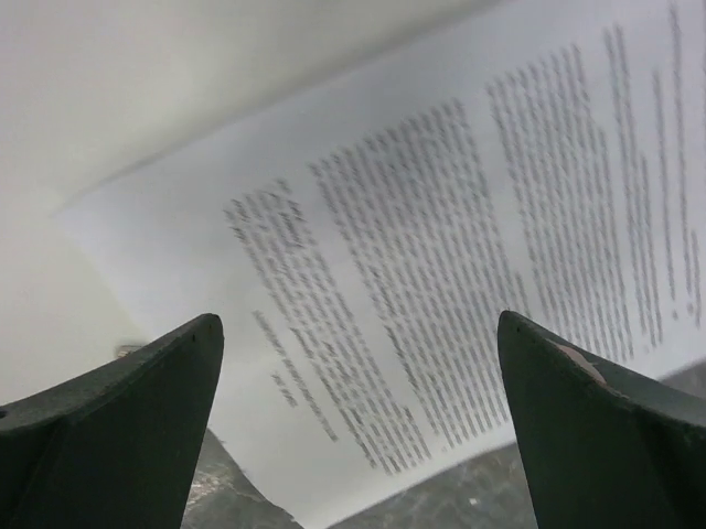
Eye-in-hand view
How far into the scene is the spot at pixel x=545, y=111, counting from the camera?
In camera coordinates, the spot at pixel x=545, y=111 has a depth of 7.0 inches.

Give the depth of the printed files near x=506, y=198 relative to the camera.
The distance between the lens and the printed files near x=506, y=198 is 7.5 inches.

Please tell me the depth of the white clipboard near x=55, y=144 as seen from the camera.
The estimated depth of the white clipboard near x=55, y=144 from the camera is 6.2 inches.

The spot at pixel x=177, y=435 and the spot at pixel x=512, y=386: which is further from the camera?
Ranking the spot at pixel x=177, y=435 and the spot at pixel x=512, y=386 by depth, the farther comes out as the spot at pixel x=512, y=386.

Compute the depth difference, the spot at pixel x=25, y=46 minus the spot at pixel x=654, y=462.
With the spot at pixel x=654, y=462 set to zero depth, the spot at pixel x=25, y=46 sits at 3.0 inches.

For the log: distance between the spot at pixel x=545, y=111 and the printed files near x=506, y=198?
Going straight from the spot at pixel x=545, y=111 to the printed files near x=506, y=198 covers 1.4 inches.

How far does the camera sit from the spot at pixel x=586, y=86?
The range from the camera to the spot at pixel x=586, y=86 is 6.9 inches.

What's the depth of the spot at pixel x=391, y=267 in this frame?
Seen from the camera, the spot at pixel x=391, y=267 lies at a depth of 7.7 inches.

